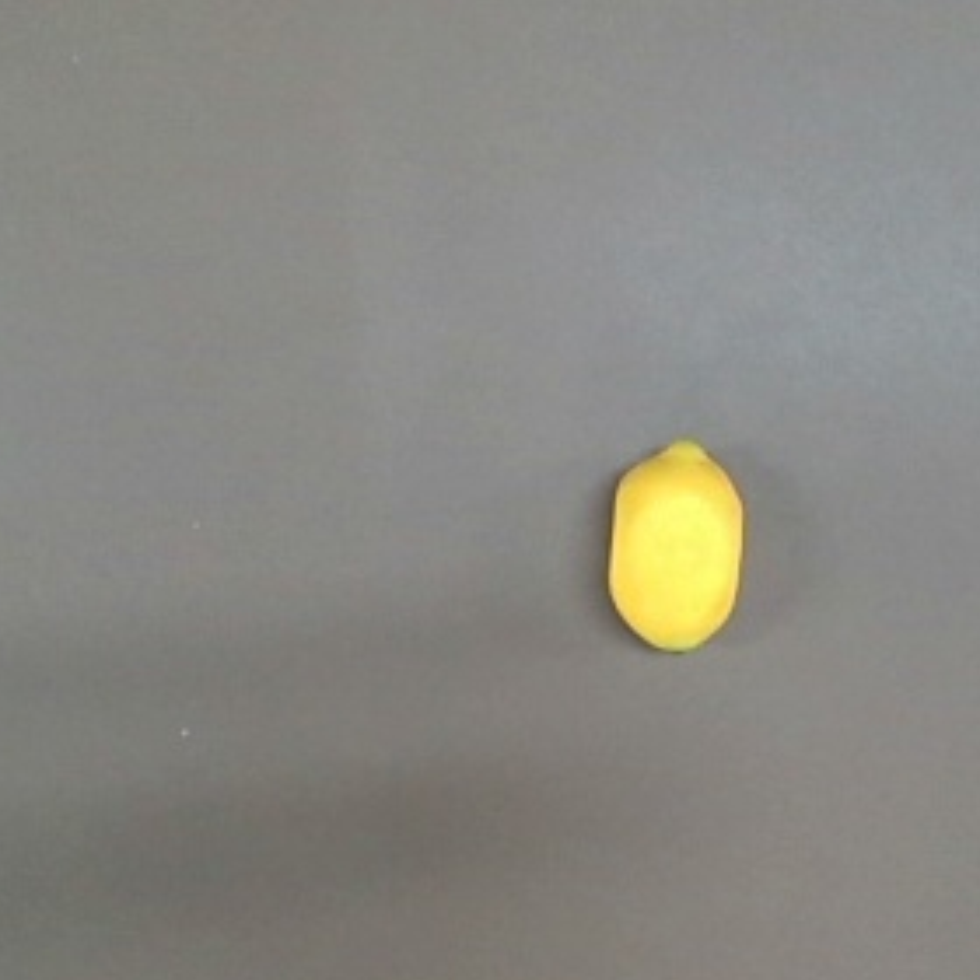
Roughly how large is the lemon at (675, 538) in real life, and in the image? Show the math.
Actual size ≈ 8.7 cm
Opposite edges: (675, 446), (675, 649)
Size in the image = 649 − 446 = 203 px
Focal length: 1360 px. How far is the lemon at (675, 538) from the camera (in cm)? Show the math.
Depth = focal length × actual size / size in the image = 1360 × 8.7 / 203 = 58.3 cm
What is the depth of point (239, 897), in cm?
64.7
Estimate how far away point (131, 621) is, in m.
0.632
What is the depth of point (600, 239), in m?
0.611
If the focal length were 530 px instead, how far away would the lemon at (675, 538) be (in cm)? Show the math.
Depth = focal length × actual size / size in the image = 530 × 8.7 / 203 = 22.7 cm
